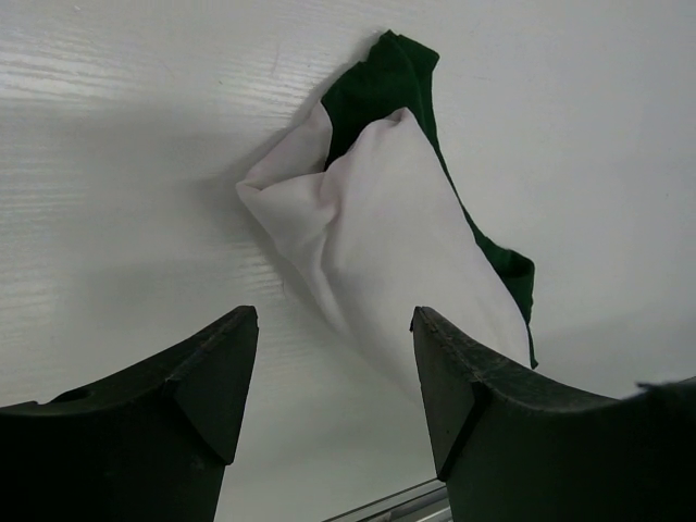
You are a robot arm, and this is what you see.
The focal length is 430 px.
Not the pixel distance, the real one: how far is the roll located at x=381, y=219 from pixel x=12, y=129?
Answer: 0.159 m
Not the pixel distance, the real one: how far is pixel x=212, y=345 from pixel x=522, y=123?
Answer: 0.268 m
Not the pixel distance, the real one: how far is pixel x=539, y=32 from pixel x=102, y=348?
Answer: 0.320 m
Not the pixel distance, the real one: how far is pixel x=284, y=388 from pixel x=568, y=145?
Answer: 0.270 m
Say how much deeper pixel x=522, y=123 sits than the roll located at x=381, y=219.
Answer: 0.081 m
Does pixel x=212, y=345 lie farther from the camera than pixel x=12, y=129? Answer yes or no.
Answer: No
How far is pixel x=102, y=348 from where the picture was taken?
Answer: 0.208 m
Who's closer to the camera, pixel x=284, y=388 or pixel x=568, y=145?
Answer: Pixel x=284, y=388
